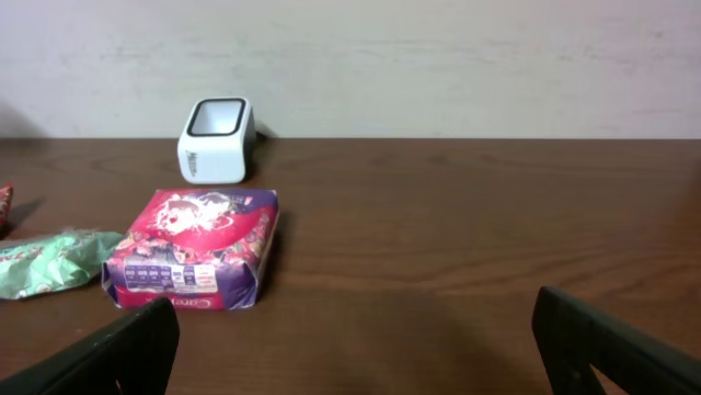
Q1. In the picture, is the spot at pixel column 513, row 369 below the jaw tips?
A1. Yes.

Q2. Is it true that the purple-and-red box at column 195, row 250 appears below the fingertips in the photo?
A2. No.

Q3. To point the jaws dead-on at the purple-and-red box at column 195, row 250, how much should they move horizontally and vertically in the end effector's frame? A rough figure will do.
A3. Shift 123 mm left and 87 mm down.

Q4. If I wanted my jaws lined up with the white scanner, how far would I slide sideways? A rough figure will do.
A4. Close to 172 mm left.

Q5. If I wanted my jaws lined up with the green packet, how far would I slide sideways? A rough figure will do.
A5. Close to 259 mm left.

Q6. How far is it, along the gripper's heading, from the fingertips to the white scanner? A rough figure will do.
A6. 373 mm from the fingertips.

